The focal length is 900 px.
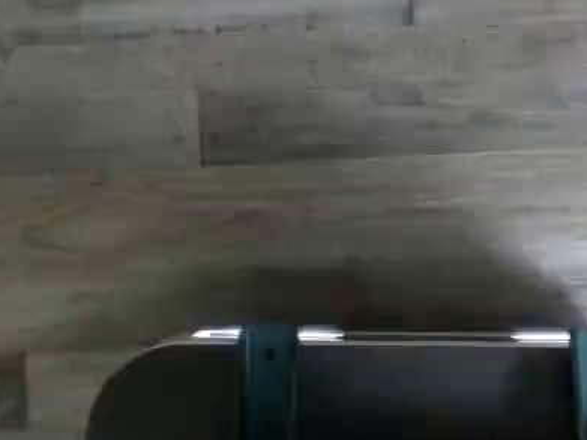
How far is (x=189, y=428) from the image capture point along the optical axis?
66.9cm

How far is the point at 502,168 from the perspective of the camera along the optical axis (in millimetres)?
965

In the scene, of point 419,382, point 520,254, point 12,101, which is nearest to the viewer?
point 419,382

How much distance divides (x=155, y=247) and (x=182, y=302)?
6.8cm

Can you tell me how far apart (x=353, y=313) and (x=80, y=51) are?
414 mm

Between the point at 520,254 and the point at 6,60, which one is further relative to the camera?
the point at 6,60

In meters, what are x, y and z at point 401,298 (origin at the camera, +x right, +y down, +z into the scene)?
(0.117, 0.085, 0.976)

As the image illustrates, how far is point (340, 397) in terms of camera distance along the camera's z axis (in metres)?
0.671

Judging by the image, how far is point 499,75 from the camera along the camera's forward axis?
3.168 ft

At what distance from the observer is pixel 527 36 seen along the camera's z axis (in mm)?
962

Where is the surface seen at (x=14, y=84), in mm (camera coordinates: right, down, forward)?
(-305, -148, 1025)

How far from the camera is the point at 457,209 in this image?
0.970 meters

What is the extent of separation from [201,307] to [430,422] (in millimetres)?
397

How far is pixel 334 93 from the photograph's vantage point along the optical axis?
98.5cm

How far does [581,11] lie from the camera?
0.956m

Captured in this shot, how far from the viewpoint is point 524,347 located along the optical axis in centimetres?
65.6

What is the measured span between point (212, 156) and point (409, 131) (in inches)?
8.56

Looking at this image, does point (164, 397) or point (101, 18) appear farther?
point (101, 18)

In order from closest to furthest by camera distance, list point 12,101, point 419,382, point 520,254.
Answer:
point 419,382, point 520,254, point 12,101

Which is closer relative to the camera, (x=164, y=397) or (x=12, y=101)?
(x=164, y=397)

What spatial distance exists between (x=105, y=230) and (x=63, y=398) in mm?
188

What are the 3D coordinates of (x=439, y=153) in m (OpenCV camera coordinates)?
(0.158, -0.072, 0.972)

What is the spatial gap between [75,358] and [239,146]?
0.292 m
